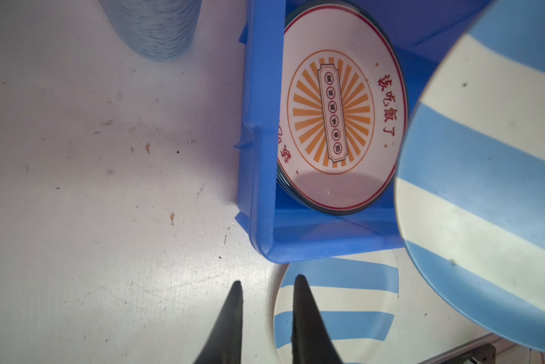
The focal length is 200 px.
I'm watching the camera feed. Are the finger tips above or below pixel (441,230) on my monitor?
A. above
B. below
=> B
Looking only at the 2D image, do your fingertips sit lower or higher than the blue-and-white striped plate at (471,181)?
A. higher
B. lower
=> B
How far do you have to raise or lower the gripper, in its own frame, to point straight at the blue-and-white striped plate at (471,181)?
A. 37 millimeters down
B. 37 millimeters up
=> B
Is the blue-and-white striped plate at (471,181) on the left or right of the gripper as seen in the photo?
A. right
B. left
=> A
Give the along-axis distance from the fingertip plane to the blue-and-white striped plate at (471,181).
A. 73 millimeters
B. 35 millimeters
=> B
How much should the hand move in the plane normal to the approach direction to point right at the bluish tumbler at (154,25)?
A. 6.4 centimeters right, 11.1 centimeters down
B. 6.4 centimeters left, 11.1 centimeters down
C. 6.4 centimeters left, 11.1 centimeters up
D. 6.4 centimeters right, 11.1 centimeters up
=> C
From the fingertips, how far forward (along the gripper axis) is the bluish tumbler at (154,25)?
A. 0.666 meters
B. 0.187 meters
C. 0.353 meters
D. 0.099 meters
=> D
